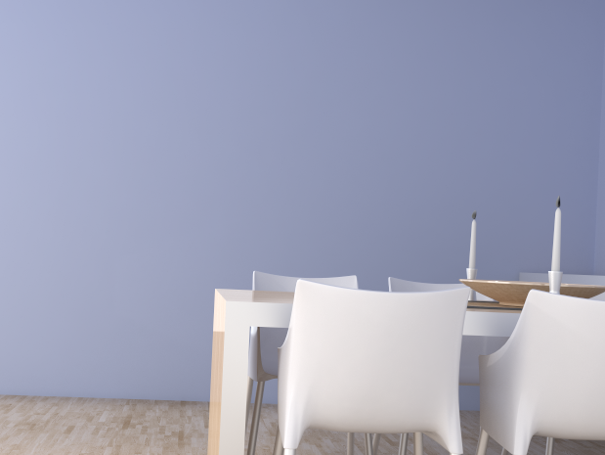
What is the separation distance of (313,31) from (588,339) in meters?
3.37

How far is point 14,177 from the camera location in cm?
492

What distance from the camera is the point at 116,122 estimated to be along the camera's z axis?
16.4 feet

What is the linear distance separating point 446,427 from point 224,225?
3.01 meters

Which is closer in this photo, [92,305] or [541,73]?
[92,305]

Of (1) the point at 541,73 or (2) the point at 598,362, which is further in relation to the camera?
(1) the point at 541,73

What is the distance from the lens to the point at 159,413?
14.9 feet

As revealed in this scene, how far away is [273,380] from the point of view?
5074 millimetres

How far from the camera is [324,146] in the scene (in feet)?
16.9

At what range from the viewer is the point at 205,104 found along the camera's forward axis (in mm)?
5082

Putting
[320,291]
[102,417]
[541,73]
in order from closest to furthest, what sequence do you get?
[320,291] → [102,417] → [541,73]

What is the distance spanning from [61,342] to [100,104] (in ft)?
4.59

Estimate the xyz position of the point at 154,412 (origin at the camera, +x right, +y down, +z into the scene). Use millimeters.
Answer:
(-790, 990, 4574)

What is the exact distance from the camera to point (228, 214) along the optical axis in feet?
16.6

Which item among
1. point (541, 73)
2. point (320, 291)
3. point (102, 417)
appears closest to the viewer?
point (320, 291)

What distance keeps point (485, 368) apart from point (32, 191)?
10.7 ft

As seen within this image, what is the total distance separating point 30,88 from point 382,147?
208cm

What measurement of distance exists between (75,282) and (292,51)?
1854 millimetres

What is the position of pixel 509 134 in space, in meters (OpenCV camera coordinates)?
(1.24, -0.56, 5.31)

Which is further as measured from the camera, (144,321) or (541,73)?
(541,73)

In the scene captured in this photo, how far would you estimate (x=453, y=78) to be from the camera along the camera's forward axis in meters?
5.28

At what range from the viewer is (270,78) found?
16.9ft

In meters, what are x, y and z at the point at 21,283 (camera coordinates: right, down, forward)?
(-1.62, 0.32, 4.91)
